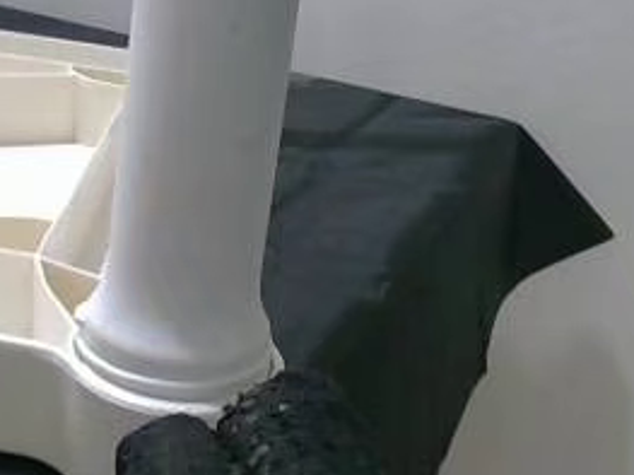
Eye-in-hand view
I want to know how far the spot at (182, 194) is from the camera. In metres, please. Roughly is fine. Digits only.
0.24
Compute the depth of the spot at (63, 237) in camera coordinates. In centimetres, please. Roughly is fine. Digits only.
30
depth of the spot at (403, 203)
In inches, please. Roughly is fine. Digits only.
20
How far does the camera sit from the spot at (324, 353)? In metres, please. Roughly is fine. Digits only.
0.35
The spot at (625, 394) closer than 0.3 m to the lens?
no
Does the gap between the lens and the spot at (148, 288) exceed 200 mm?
yes
